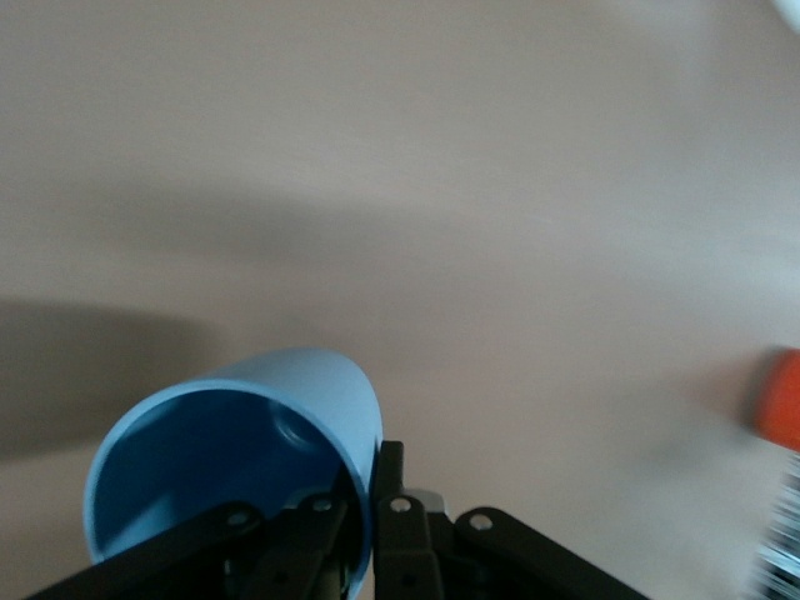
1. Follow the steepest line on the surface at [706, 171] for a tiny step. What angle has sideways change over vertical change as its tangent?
90 degrees.
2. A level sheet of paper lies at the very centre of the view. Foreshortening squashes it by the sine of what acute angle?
52 degrees.
